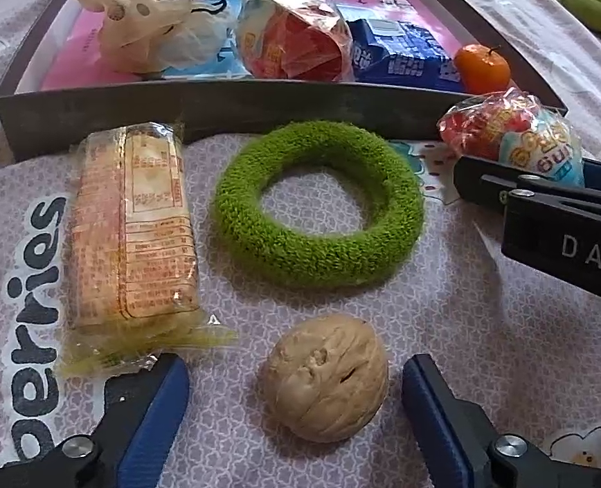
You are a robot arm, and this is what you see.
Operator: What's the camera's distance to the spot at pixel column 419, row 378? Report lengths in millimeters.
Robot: Approximately 106 millimetres.
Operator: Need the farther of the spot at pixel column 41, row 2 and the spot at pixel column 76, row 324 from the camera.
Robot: The spot at pixel column 41, row 2.
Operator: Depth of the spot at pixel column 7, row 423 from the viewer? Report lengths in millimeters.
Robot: Approximately 96 millimetres.
